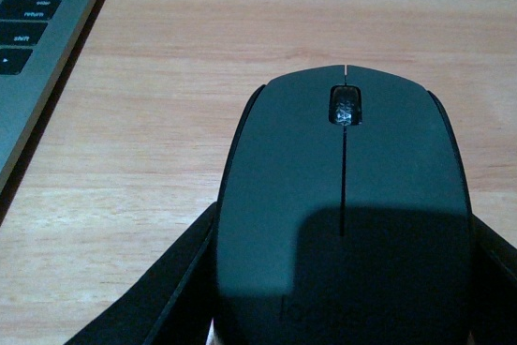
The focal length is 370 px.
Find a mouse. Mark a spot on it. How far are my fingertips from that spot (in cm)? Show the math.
Where the fingertips would meet: at (324, 213), depth ≈ 10.0 cm
Mouse: at (344, 244), depth ≈ 7.5 cm
Ahead = object depth − fingertip depth = 7.5 − 10.0 = -2.5 cm
Right of the fingertips ≈ 0.2 cm
Down from the fingertips ≈ 0.1 cm
Distance = √(ahead² + right² + down²) = √((-2.5)² + 0.2² + 0.1²) = 2.5 cm
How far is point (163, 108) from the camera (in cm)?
17.0
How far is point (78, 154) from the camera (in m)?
0.157
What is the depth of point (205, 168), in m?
0.153
